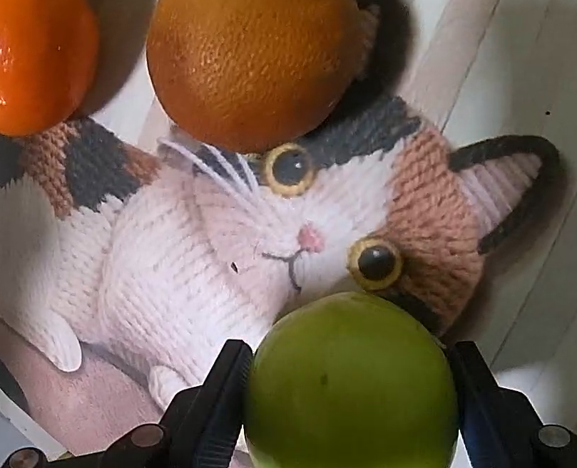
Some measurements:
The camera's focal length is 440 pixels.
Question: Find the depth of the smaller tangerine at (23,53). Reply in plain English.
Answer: Looking through the camera, the smaller tangerine at (23,53) is about 116 millimeters away.

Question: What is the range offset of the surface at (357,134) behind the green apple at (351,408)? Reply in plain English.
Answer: Relative to the green apple at (351,408), the surface at (357,134) is further back by 43 millimeters.

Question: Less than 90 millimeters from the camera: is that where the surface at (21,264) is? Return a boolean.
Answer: false

